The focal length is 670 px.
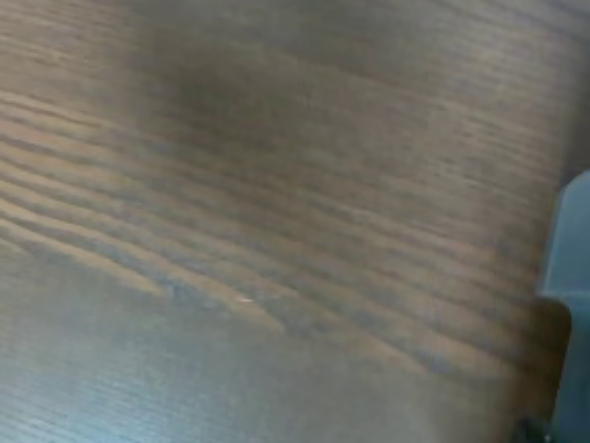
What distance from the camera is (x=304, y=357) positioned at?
13.51 inches

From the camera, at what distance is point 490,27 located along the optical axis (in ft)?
1.283

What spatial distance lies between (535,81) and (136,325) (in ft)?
0.827

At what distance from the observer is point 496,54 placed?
389mm

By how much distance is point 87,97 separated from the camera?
348 millimetres

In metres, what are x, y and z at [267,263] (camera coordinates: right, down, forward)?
(-0.016, 0.022, 0.348)

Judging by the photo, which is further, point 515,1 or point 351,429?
point 515,1

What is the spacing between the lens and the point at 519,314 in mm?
365

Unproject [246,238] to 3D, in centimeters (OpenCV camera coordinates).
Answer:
(-2.6, 0.9, 34.9)

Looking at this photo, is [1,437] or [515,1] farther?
[515,1]

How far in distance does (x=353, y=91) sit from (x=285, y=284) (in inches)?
4.38

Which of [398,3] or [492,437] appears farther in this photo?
[398,3]

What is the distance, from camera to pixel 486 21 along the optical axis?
39.1cm

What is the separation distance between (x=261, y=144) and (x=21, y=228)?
0.135 metres

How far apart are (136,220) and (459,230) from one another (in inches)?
6.65

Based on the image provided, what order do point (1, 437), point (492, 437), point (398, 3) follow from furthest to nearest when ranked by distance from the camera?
1. point (398, 3)
2. point (492, 437)
3. point (1, 437)

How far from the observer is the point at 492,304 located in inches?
14.32

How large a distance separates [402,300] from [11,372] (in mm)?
203

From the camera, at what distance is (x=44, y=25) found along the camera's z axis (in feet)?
1.151

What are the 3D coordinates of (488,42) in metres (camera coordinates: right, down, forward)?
(0.103, -0.098, 0.389)

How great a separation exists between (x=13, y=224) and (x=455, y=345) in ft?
0.774

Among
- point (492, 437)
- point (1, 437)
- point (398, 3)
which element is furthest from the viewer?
point (398, 3)

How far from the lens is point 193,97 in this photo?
35.7 centimetres
